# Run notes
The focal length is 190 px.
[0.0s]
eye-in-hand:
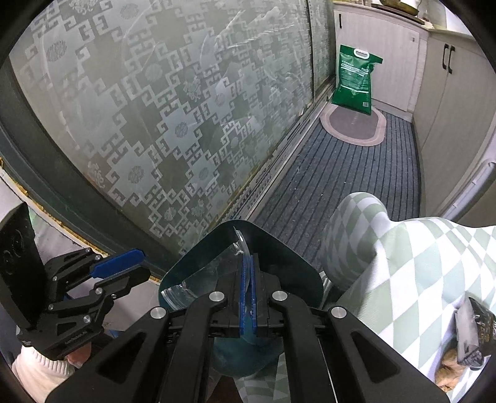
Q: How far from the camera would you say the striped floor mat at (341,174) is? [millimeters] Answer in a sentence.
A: Its depth is about 700 millimeters.
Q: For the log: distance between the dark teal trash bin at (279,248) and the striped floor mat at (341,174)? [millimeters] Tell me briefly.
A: Somewhere around 552 millimeters.
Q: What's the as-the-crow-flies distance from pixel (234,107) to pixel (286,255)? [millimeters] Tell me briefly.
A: Close to 330 millimeters.
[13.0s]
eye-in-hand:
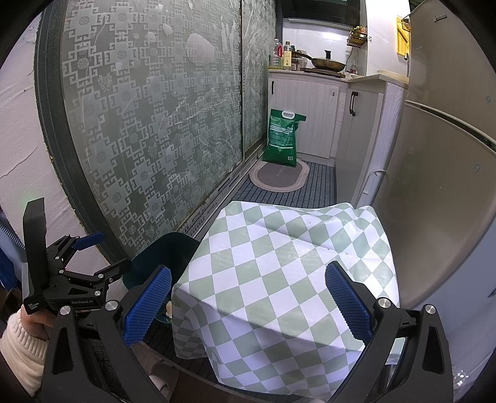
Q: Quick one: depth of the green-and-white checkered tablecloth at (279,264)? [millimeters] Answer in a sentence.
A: It's roughly 242 millimeters from the lens.
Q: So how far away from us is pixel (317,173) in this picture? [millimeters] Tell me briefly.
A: 1340 millimeters or so.
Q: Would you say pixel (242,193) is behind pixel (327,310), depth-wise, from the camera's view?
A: Yes
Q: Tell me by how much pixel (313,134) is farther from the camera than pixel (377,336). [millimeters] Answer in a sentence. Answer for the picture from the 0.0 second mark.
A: I'd say 808 millimeters.
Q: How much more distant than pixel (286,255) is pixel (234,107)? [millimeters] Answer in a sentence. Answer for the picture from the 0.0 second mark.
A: The gap is 82 millimeters.
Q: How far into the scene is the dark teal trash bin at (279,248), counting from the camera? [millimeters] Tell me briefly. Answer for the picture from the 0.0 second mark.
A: Around 308 millimeters.
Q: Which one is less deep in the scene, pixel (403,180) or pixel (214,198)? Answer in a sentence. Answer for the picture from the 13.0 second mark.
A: The closer one is pixel (403,180).
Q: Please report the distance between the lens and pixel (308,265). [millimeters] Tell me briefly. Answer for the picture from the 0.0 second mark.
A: 269 millimeters from the camera.
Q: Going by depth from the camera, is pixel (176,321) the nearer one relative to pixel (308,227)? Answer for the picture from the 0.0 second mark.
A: Yes
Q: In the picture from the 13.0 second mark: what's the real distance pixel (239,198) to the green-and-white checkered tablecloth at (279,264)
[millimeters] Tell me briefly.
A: Looks like 875 millimeters.
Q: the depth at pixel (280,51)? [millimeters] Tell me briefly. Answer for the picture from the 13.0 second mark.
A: Looks like 1039 millimeters.
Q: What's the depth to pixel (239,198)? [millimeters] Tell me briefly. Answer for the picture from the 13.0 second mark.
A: 1102 millimeters, roughly.
